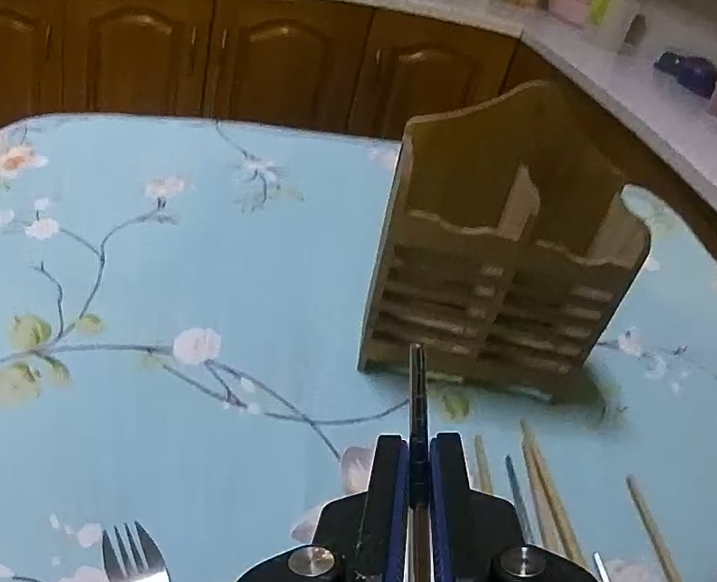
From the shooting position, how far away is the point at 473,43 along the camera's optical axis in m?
1.252

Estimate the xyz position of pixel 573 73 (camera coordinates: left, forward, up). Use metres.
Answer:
(-0.412, 1.016, 0.430)

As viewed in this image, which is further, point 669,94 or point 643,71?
point 643,71

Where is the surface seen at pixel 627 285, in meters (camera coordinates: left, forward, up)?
(-0.154, 0.306, 0.004)

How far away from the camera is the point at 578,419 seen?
1.176ft

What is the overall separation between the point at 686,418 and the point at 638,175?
0.579 m

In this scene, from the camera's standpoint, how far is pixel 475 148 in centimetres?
32.9

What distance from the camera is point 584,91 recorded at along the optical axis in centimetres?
98.5

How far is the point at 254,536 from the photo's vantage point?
0.259 m

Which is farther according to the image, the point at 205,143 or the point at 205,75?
the point at 205,75

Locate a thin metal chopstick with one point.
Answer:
(416,401)

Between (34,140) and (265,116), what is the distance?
864mm

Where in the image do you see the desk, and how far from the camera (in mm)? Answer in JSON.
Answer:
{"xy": [84, 290], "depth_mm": 364}

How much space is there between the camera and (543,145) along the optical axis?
0.325 m

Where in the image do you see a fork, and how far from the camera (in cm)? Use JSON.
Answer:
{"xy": [136, 565], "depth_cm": 23.1}

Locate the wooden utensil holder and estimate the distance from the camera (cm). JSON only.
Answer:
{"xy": [499, 262], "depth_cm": 30.4}

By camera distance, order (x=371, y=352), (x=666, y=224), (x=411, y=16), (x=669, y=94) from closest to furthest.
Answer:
(x=371, y=352), (x=666, y=224), (x=669, y=94), (x=411, y=16)

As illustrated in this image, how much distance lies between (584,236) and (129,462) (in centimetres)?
30.2

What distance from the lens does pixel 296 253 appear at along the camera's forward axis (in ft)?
1.442

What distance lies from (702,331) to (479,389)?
26.5cm

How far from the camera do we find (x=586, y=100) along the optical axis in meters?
0.980
